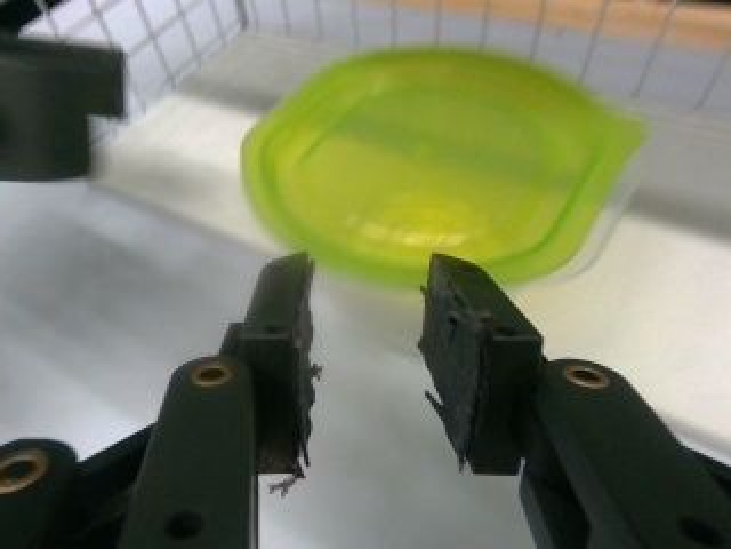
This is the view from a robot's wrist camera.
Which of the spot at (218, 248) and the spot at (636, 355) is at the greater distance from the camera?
Of the spot at (218, 248) and the spot at (636, 355), the one sitting further away is the spot at (218, 248).
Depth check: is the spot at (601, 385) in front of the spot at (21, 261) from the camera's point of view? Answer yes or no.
Yes
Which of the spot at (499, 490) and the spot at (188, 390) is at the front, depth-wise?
Between the spot at (499, 490) and the spot at (188, 390), the one that comes first in depth is the spot at (188, 390).
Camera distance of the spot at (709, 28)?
The spot at (709, 28) has a depth from the camera of 31 centimeters.
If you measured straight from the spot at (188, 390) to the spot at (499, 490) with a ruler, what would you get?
Straight-line distance, the spot at (188, 390) to the spot at (499, 490): 13 centimeters.
